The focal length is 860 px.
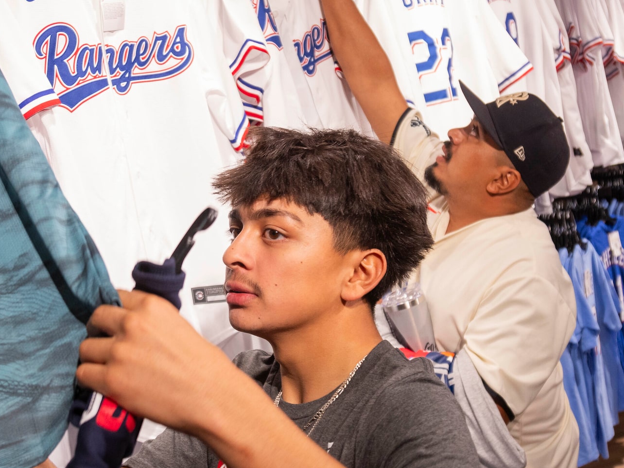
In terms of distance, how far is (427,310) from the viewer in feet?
6.13

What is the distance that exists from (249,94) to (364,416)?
3.74 feet

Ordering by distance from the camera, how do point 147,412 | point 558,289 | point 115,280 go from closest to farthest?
point 147,412 → point 115,280 → point 558,289

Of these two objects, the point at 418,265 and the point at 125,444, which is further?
the point at 418,265

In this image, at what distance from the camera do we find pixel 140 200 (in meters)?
1.76

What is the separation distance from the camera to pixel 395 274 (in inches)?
55.7

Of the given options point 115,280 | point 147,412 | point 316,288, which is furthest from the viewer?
point 115,280

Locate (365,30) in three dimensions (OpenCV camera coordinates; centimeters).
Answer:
(14, -56, 245)

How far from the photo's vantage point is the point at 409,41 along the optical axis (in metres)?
2.60

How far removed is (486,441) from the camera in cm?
162

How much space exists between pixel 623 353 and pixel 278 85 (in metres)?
2.66

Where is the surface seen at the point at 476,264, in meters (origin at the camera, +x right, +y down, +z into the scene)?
(0.37, 0.07, 2.03)

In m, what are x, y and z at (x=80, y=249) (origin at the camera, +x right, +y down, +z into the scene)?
(-0.26, 0.02, 0.96)

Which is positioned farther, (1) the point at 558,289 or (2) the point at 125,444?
(1) the point at 558,289

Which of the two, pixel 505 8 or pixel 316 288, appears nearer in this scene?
pixel 316 288

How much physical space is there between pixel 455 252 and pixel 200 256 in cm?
64

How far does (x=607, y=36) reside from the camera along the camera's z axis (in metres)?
4.19

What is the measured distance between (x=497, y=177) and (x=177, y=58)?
861 millimetres

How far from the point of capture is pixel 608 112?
13.4 ft

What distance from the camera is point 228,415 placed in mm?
804

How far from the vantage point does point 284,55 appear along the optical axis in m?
2.22

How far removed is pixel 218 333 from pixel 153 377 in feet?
3.37

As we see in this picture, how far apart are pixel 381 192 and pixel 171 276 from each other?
527 millimetres
